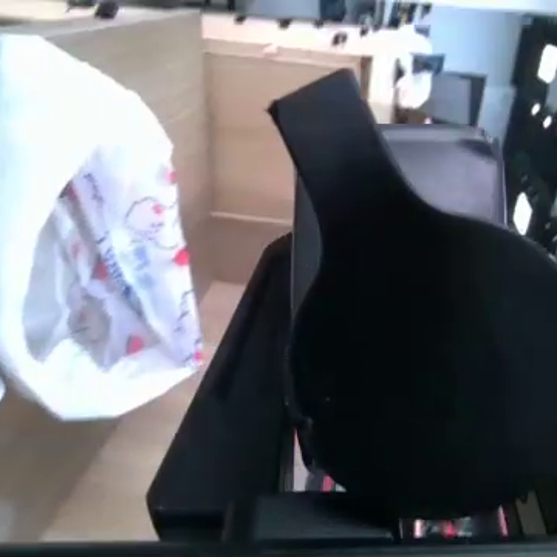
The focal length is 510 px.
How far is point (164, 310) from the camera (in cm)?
58.0
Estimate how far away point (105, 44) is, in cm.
51.3
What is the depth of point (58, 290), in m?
0.500
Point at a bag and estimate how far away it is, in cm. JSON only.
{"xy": [82, 271], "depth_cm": 53.2}
